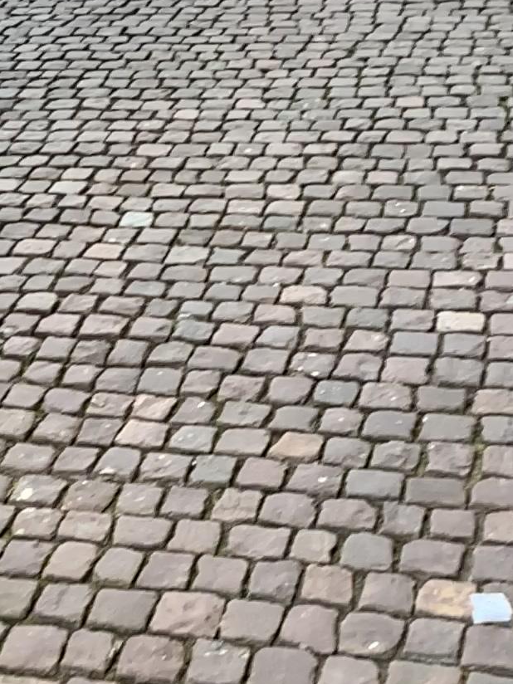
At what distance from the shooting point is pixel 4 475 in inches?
102

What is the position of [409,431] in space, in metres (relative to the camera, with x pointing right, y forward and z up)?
(0.31, 2.68, -0.18)

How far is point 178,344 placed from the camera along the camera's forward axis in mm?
3044

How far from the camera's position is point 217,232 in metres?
3.59

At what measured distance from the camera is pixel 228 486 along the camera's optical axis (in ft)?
8.29

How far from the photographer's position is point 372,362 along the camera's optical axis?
9.61 feet

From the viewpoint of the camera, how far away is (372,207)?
3.68 metres

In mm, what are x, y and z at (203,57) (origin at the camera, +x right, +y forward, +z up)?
(-199, 5081, 1062)

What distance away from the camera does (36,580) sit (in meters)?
2.29

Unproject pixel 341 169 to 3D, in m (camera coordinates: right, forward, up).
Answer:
(0.24, 3.94, 0.50)

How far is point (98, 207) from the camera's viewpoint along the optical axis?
12.4ft

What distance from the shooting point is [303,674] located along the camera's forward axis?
2.06 metres
